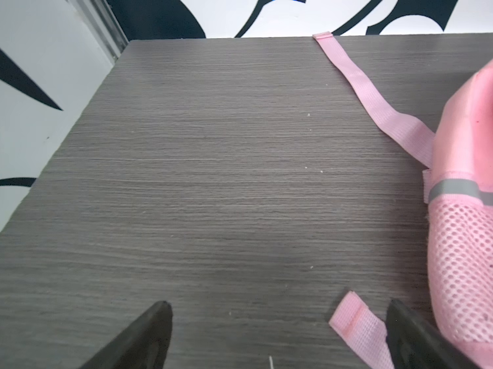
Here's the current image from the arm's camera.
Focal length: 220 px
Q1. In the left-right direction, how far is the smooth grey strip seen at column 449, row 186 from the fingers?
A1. right: 110 mm

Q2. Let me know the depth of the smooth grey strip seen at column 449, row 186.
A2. 138 mm

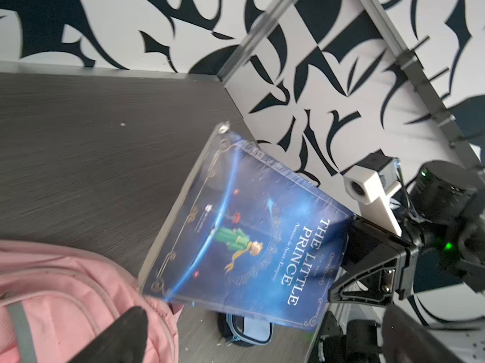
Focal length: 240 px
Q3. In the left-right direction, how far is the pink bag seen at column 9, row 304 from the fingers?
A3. left: 221 mm

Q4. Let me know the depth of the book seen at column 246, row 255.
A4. 234 mm

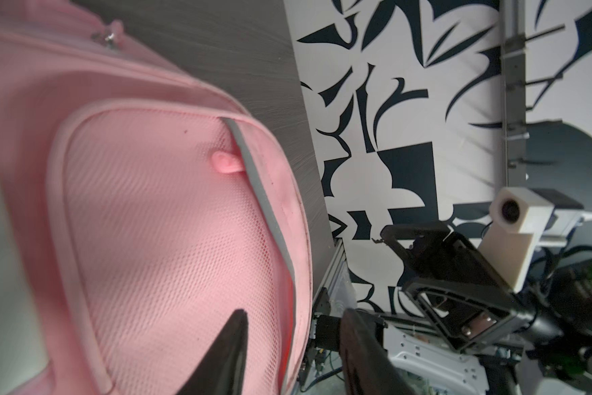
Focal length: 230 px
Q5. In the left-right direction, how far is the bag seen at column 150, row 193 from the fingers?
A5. left: 74 mm

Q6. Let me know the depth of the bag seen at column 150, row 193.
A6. 121 mm

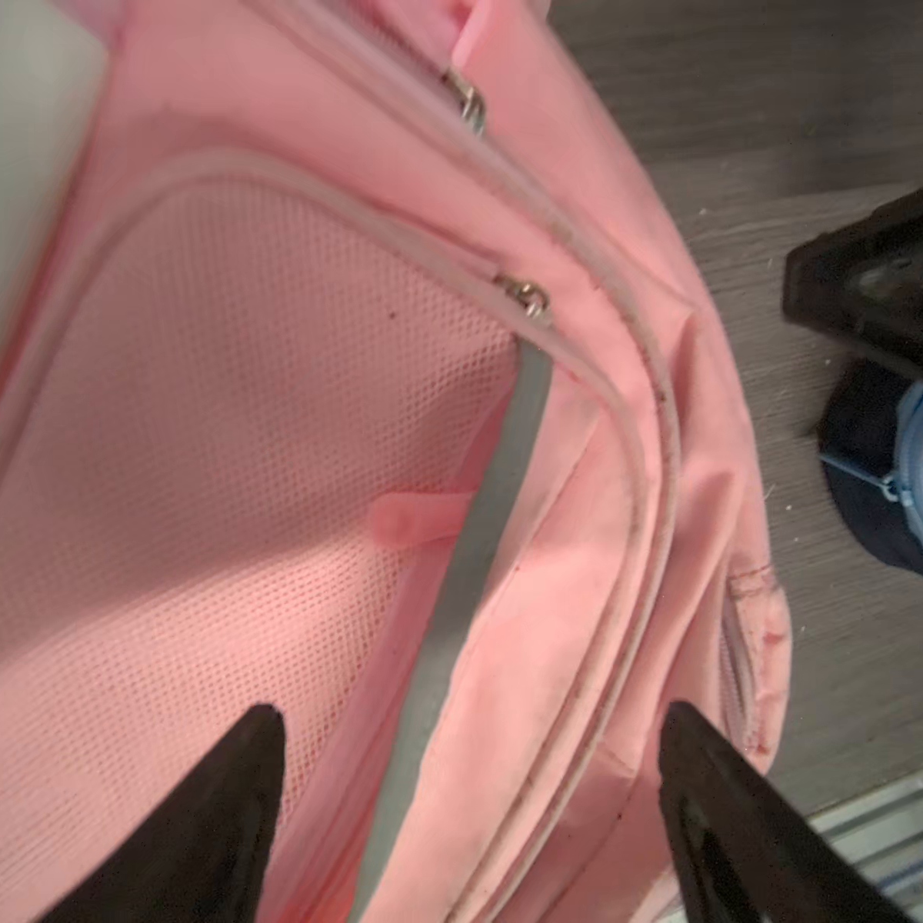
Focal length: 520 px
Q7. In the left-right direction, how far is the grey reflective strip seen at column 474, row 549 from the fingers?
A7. right: 4 mm

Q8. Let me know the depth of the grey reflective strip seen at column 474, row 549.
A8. 118 mm

